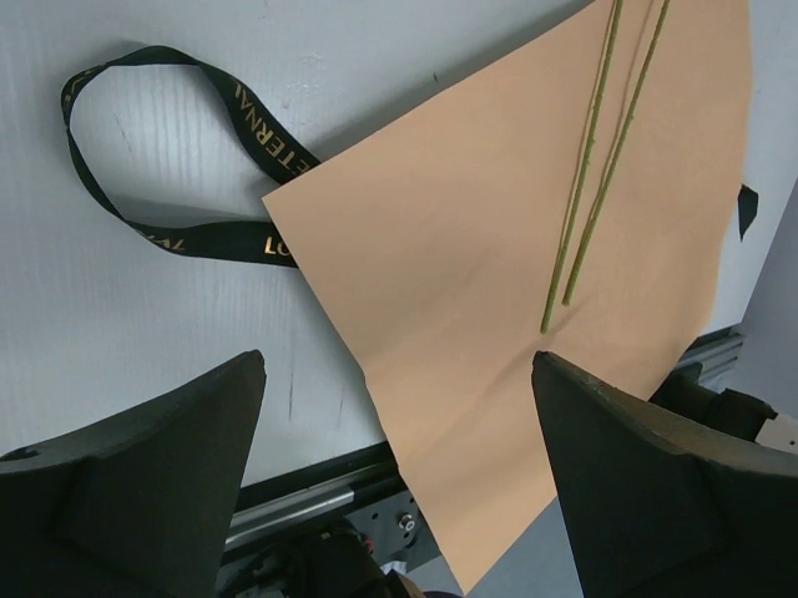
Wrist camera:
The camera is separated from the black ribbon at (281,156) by 26 cm.
